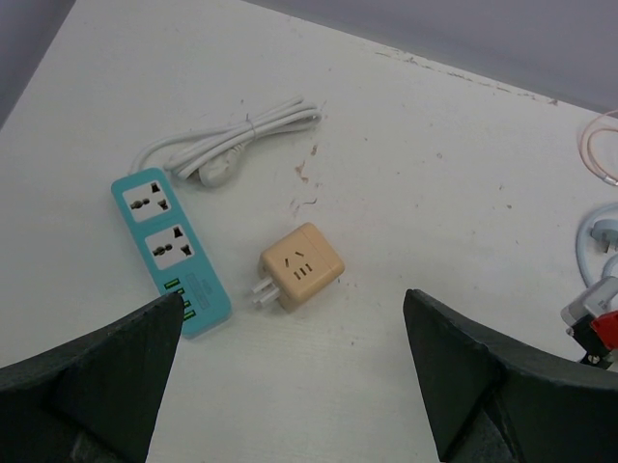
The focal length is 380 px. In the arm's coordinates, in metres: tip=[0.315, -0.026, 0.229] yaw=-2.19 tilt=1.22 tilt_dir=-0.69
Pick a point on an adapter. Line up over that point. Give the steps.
Adapter: pixel (300, 267)
Where the gripper would land: (256, 346)
Error right in the image ≈ 0.030 m
Error up in the image ≈ 0.061 m
Image right, in the arm's axes = (cos(yaw), sin(yaw)) = (cos(-2.19), sin(-2.19)) = (-0.580, -0.814)
Image up, in the arm's axes = (-sin(yaw), cos(yaw)) = (0.814, -0.580)
Move = error right * image right + error up * image up = 0.030 * (-0.580, -0.814) + 0.061 * (0.814, -0.580) = (0.032, -0.060) m
Goal = tip + move = (0.315, -0.026) + (0.032, -0.060) = (0.347, -0.086) m
Length of the move = sqrt(0.032^2 + (-0.060)^2) = 0.068 m
Lined up before moving (within 0.02 m)? 0.068 >= 0.02, so no
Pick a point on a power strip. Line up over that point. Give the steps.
Power strip: pixel (172, 249)
Where the gripper would land: (256, 346)
Error right in the image ≈ -0.080 m
Error up in the image ≈ 0.078 m
Image right, in the arm's axes = (cos(yaw), sin(yaw)) = (cos(-2.19), sin(-2.19)) = (-0.580, -0.814)
Image up, in the arm's axes = (-sin(yaw), cos(yaw)) = (0.814, -0.580)
Move = error right * image right + error up * image up = -0.080 * (-0.580, -0.814) + 0.078 * (0.814, -0.580) = (0.110, 0.020) m
Goal = tip + move = (0.315, -0.026) + (0.110, 0.020) = (0.425, -0.006) m
Length of the move = sqrt(0.110^2 + 0.020^2) = 0.112 m
Lined up before moving (within 0.02 m)? 0.112 >= 0.02, so no
